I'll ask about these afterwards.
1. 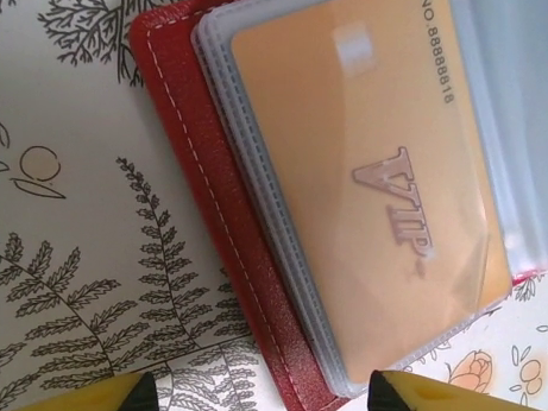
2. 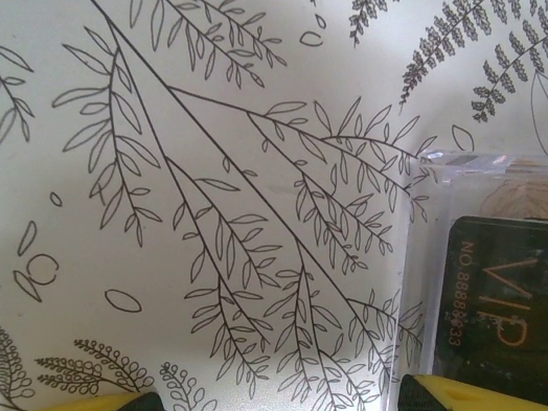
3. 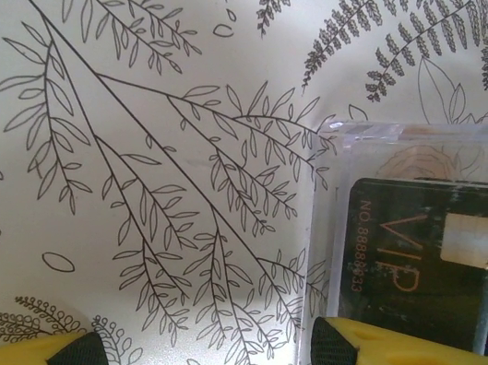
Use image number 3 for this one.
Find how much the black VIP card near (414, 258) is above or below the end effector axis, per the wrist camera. 2.2 cm up.
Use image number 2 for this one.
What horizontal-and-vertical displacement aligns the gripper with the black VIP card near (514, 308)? 5.2 cm right, then 2.1 cm up.
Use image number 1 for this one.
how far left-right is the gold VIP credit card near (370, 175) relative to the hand 2.4 cm right.
